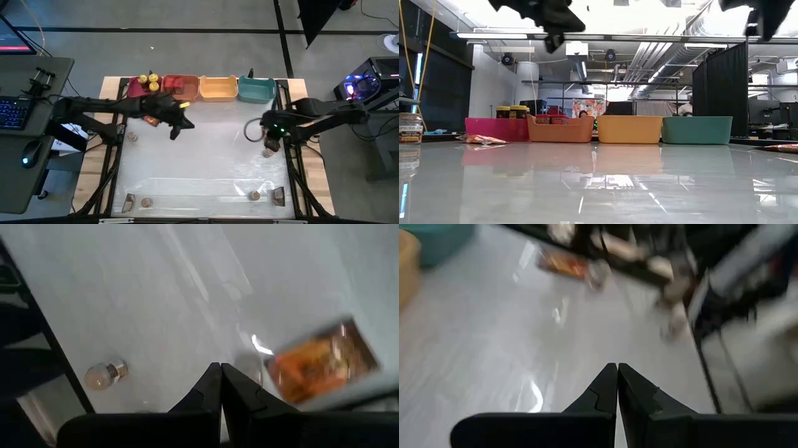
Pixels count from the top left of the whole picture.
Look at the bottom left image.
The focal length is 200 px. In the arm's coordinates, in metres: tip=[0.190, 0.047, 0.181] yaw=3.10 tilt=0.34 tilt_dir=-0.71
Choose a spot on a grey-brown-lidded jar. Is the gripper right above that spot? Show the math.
Grey-brown-lidded jar: at (102, 373)
Spot straight below the gripper: (245, 330)
Gap right in the picture ~ -0.203 m
Gap up in the picture ~ -0.065 m
Picture right, in the arm's axes = (cos(yaw), sin(yaw)) = (cos(3.10), sin(3.10)) = (-0.999, 0.042)
Picture up, in the arm's axes = (-sin(yaw), cos(yaw)) = (-0.042, -0.999)
Move = gap right * picture right + gap up * picture up = -0.203 * (-0.999, 0.042) + (-0.065) * (-0.042, -0.999) = (0.206, 0.056) m
Goal = tip + move = (0.190, 0.047) + (0.206, 0.056) = (0.396, 0.103) m
Distance to move = sqrt(0.206**2 + 0.056**2) = 0.213 m
Lined up (within 0.02 m)? 0.213 >= 0.02, so no
